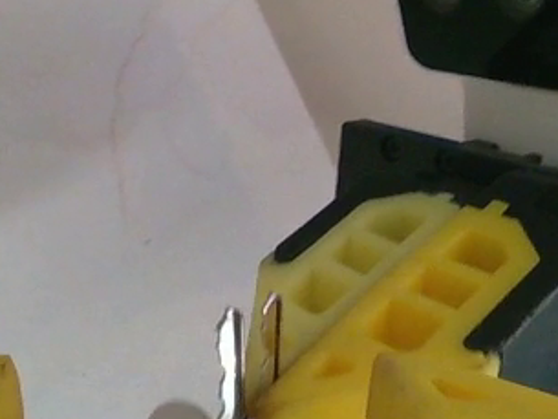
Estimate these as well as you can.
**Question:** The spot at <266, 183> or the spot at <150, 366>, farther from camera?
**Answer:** the spot at <266, 183>

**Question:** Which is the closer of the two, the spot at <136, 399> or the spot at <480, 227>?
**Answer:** the spot at <480, 227>

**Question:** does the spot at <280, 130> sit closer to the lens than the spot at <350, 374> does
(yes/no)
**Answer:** no

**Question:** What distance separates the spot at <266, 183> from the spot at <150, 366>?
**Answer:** 0.207 m

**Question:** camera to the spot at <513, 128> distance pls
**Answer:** 0.180 m

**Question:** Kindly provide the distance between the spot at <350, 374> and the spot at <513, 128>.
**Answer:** 0.087 m

